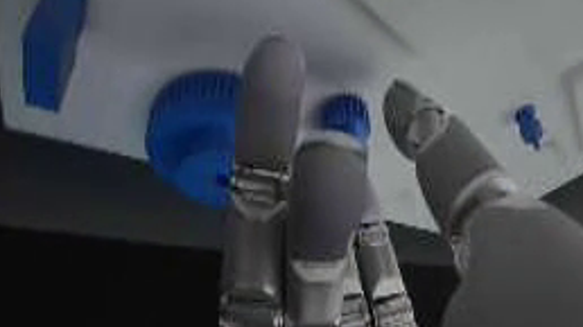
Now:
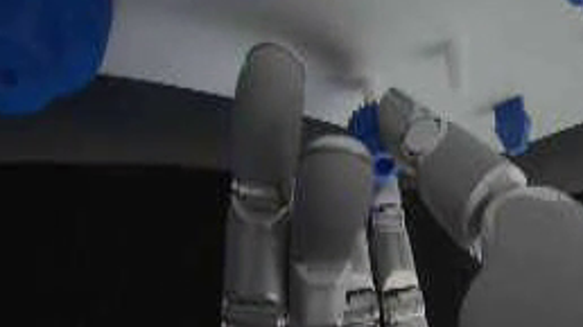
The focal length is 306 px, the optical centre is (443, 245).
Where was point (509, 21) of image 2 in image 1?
[493, 150]
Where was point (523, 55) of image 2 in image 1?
[501, 165]
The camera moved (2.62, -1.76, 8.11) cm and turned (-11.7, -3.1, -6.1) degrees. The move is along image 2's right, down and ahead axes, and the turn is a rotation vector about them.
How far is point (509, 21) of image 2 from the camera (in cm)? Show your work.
In image 1: (493, 150)
Lens distortion: too large to triangulate
Depth by eye ≈ 10.5 cm
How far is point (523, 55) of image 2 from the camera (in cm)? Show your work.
In image 1: (501, 165)
Lens distortion: too large to triangulate
Depth by eye ≈ 12.7 cm
